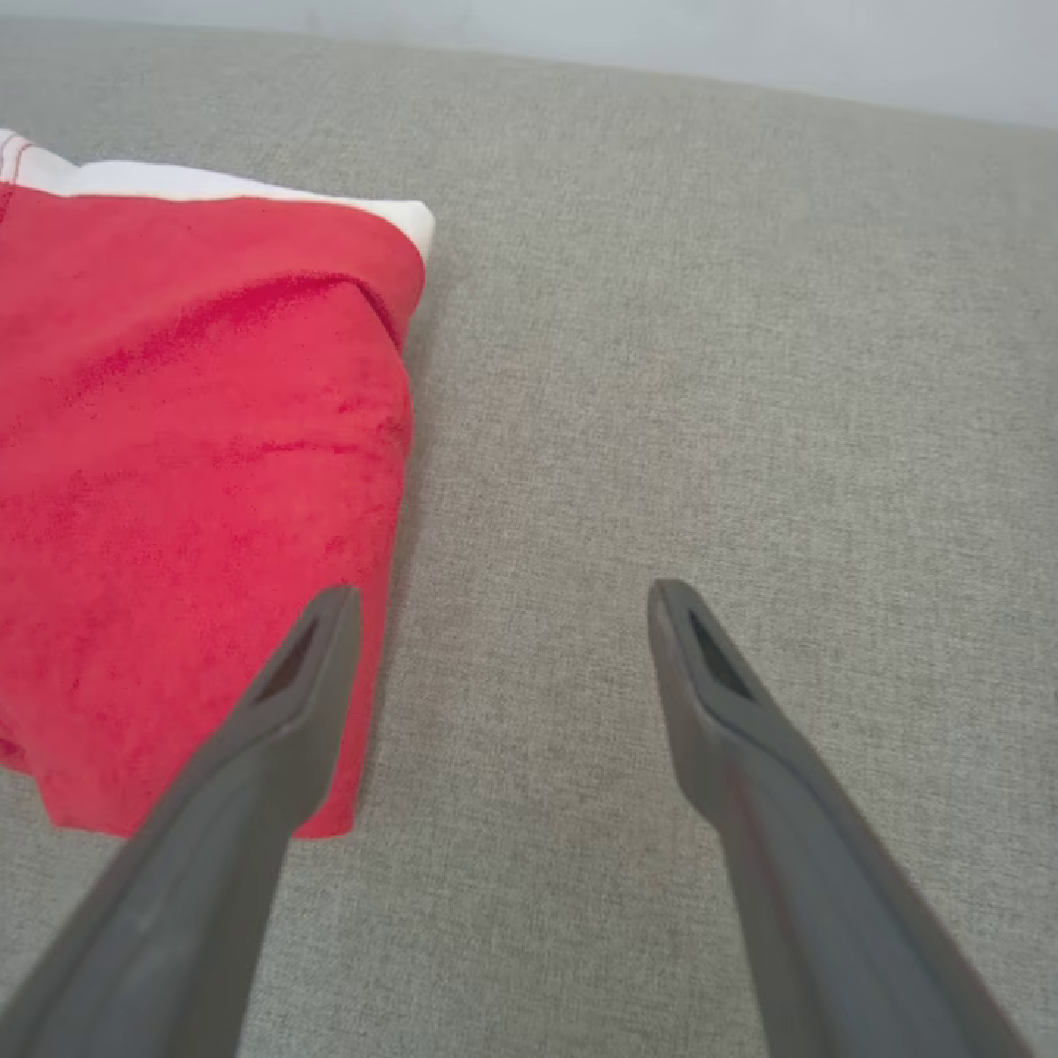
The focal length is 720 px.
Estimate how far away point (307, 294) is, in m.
0.187
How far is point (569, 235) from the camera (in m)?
0.270
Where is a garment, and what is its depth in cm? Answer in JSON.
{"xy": [66, 475], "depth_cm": 17.6}
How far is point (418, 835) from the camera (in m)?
0.182
